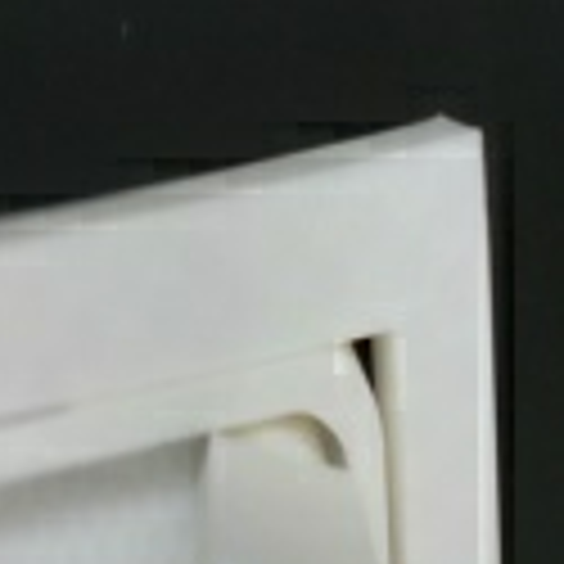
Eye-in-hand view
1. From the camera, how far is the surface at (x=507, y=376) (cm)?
Approx. 17.7 centimetres
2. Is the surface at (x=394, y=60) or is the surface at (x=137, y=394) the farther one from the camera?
The surface at (x=394, y=60)
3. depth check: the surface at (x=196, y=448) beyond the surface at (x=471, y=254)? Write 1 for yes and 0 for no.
1
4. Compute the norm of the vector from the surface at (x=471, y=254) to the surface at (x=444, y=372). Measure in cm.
Approx. 1.4 centimetres
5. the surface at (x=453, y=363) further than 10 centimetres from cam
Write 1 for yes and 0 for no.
1
